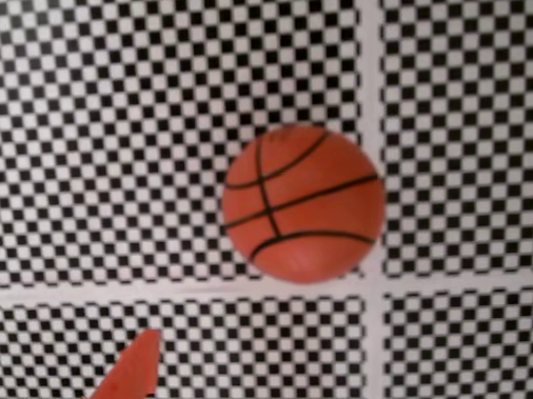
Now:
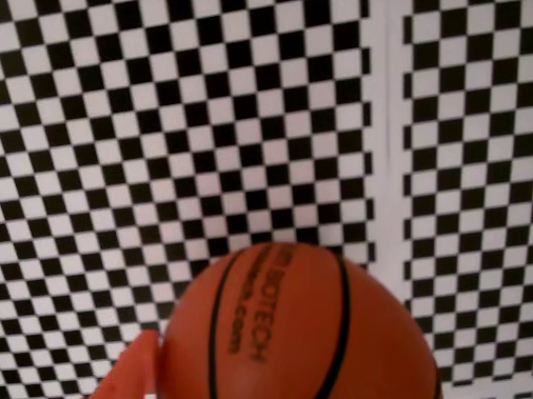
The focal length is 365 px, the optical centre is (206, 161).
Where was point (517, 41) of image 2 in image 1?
[443, 41]
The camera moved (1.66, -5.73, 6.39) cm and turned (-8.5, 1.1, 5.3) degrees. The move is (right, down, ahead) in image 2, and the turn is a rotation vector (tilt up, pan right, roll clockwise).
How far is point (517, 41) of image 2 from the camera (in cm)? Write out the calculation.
Match in image 1: (443, 41)
Lens distortion: small
Without the rotation = (443, 41) rotated by (8.5, -1.1, -5.3) degrees = (433, -44)
Parallax in y = -44 − 41 = -85 px
Pixels from centre = -44 − 161 = -205 px
Depth = (focal length × move down − pixels from centre × move ahead) ÷ parallax = (365 × (-5.73) − (-205) × 6.39) ÷ (-85) = (-2091.45 − (-1309.95)) ÷ (-85) = -781.5 ÷ (-85) = 9.2 cm
